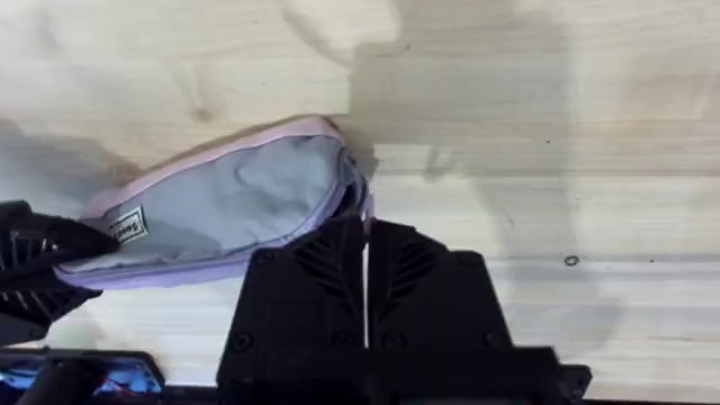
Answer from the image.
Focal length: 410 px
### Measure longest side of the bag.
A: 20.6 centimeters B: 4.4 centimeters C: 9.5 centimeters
A

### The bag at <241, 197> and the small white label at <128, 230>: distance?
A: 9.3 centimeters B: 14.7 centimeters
A

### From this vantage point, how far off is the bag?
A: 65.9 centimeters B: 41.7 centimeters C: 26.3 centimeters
C

